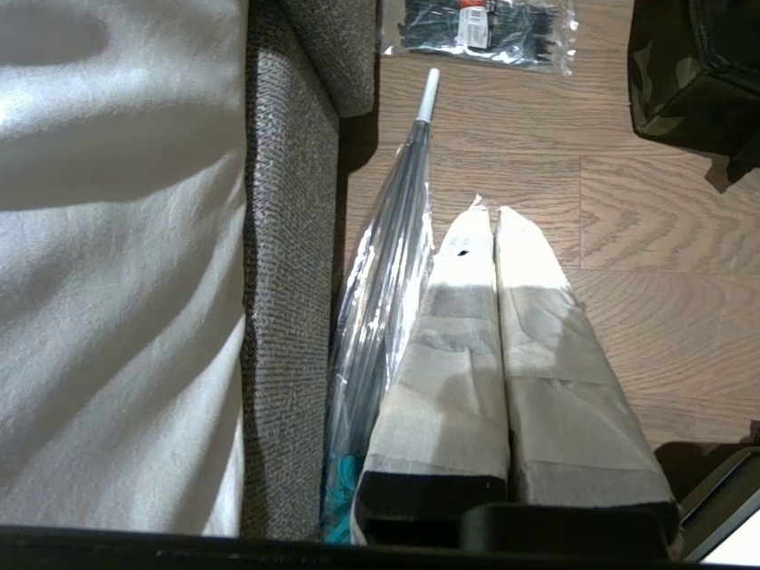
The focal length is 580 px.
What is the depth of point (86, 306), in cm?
18.2
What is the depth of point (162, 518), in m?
0.23
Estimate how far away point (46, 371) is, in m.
0.17
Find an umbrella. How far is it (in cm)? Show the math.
Location: (393, 253)
Edges: (320, 517), (431, 117)
Size in pixels = sqrt((431 - 320)^2 + (517 - 117)^2) = 415 px
True size ≈ 43.2 cm
Distance = focal length * true size / size in pixels = 580 * 43.2 / 415 = 60.4 cm
